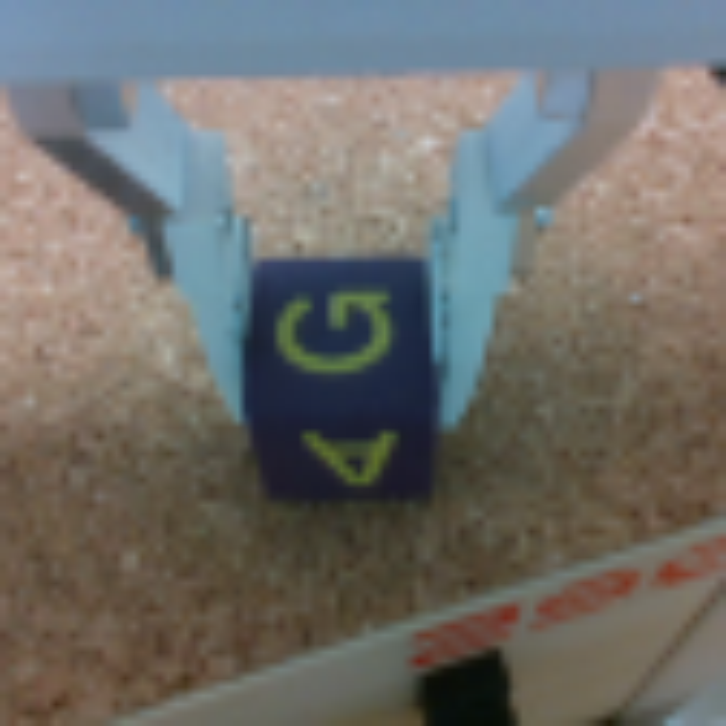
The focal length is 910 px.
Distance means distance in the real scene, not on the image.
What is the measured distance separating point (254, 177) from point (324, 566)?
0.352 feet

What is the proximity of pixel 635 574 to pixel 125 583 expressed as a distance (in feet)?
0.343

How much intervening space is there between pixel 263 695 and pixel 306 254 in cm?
10.1

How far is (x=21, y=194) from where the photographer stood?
238 mm

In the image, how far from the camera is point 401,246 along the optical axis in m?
0.221

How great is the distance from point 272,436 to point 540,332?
69mm

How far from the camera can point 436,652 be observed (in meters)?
0.195

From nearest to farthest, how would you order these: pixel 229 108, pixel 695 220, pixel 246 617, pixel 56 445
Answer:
1. pixel 246 617
2. pixel 56 445
3. pixel 695 220
4. pixel 229 108

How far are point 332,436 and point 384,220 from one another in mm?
74

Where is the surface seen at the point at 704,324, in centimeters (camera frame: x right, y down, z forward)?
(7.4, -0.9, 20.4)

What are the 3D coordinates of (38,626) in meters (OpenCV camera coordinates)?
(-0.064, 0.050, 0.176)

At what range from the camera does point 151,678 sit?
170mm

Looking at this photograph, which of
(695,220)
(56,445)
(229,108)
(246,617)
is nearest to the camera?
(246,617)

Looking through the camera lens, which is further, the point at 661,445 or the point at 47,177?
the point at 47,177

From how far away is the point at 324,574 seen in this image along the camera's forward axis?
0.585 feet

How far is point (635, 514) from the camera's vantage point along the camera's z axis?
18.1cm

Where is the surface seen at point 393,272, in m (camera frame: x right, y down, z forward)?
(0.004, -0.018, 0.178)

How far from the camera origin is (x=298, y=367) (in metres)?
0.170

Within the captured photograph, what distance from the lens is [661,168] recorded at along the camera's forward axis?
0.230 m

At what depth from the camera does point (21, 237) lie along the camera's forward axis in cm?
23.0

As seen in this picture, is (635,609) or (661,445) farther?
(635,609)

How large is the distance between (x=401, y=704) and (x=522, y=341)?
0.322 feet

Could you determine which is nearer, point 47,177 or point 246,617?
point 246,617
